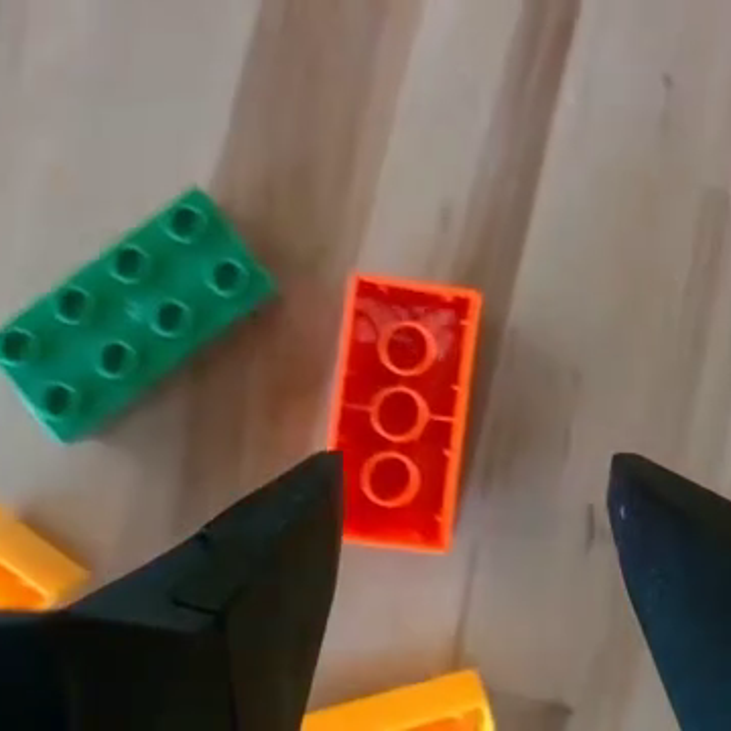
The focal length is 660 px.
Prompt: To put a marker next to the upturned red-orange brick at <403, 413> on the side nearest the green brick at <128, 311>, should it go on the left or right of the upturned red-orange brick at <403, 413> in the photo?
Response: Left

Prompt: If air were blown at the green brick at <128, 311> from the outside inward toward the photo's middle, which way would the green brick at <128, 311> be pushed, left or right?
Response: Right

